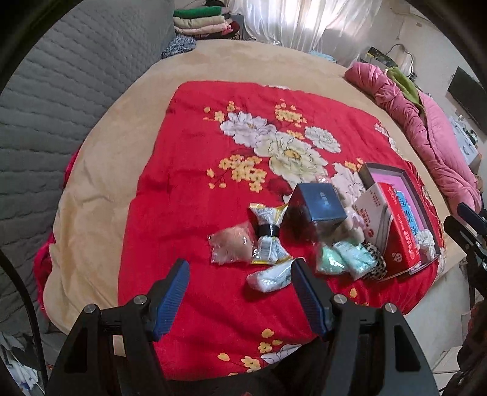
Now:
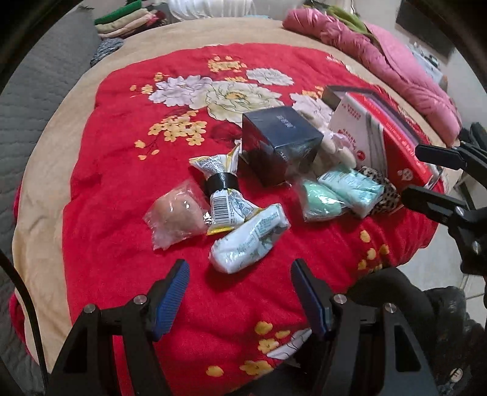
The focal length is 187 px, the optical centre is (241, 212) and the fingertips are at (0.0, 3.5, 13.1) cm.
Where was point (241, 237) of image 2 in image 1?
[276, 273]
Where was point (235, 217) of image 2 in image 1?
[272, 257]
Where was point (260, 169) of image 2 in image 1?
[296, 225]
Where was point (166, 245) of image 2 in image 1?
[221, 262]
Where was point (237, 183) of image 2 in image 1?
[279, 232]
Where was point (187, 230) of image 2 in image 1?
[239, 256]
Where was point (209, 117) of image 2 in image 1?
[269, 169]
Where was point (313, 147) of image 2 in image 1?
[337, 222]
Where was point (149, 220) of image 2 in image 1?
[211, 240]
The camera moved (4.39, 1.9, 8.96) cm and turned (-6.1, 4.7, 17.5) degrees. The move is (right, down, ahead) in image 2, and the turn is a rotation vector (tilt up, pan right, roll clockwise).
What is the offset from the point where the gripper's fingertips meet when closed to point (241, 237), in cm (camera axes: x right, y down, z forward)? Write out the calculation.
In image 1: (276, 273)
Lens distortion: too large to triangulate
Depth ≈ 14.7 cm
Right of the camera = (x - centre x) × depth / focal length = (241 - 241) × 14.7 / 187 = 0.0 cm
Down from the camera = (y - centre y) × depth / focal length = (237 - 212) × 14.7 / 187 = 2.0 cm
From the fingertips = (right, down, depth) - fingertips = (0.0, 2.0, 14.7) - (0.0, 3.5, 13.1) = (0.0, -1.5, 1.6) cm
Between the fingers? no
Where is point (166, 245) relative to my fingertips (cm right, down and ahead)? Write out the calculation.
In image 1: (221, 262)
Lens distortion: too large to triangulate
Depth ≈ 17.2 cm
Right of the camera ≈ -7.4 cm
Down from the camera ≈ 3.3 cm
From the fingertips = (right, down, depth) - fingertips = (-7.4, 3.3, 17.2) - (0.0, 3.5, 13.1) = (-7.4, -0.2, 4.1) cm
Between the fingers? no
